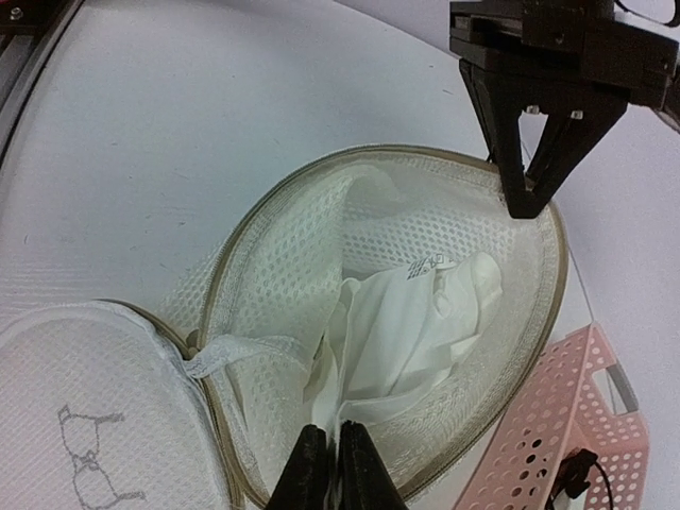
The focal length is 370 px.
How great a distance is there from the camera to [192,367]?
18.6 cm

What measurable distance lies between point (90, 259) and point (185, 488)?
0.465 ft

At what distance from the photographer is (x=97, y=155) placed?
0.212 m

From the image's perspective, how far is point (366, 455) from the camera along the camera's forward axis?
0.074m

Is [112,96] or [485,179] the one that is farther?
[112,96]

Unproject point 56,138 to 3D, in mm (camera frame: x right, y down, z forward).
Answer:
(-196, -84, 200)

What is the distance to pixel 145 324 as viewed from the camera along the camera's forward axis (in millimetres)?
188

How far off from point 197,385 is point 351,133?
0.270 m

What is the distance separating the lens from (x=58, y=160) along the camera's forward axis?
196 mm

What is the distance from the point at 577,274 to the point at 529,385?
29.8cm

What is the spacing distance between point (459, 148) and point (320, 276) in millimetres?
361

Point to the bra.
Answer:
[405, 319]

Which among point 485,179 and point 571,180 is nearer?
point 485,179

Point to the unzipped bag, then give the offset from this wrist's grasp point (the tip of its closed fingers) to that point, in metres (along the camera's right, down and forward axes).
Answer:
(425, 211), offset (0.047, -0.074, 0.090)

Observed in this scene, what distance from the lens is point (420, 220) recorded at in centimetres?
18.8

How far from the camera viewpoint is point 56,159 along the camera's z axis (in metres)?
0.195

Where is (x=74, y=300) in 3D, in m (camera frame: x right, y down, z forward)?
(-0.147, 0.025, 0.172)

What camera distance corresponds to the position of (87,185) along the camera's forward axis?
0.201 metres

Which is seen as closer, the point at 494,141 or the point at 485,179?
the point at 494,141
